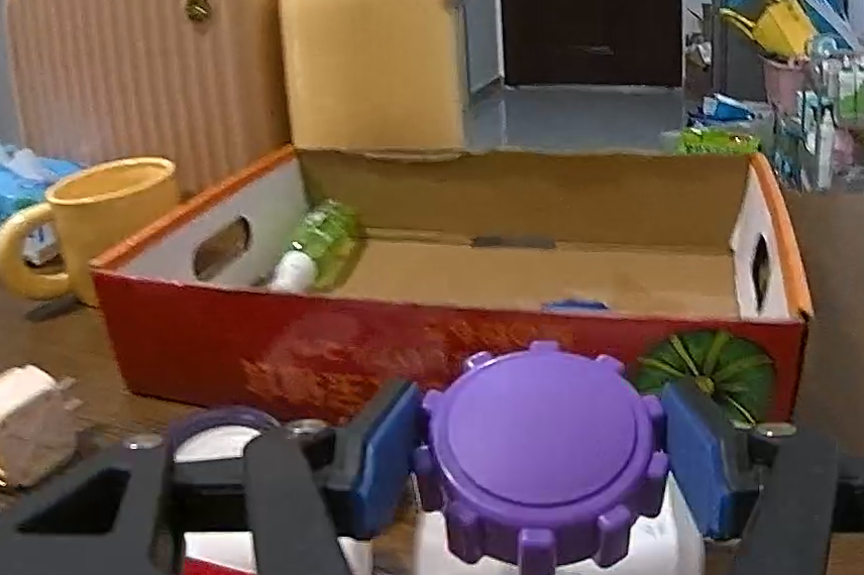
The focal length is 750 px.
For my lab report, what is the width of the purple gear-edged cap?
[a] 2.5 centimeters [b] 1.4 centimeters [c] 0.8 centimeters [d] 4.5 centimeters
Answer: [d]
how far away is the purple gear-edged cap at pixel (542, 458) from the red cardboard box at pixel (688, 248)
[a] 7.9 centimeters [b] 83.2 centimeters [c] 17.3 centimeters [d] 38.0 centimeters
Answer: [d]
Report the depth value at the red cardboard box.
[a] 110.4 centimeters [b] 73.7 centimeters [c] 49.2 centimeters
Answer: [c]
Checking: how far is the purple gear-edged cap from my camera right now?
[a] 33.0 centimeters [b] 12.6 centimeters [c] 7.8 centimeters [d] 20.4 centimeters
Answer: [b]
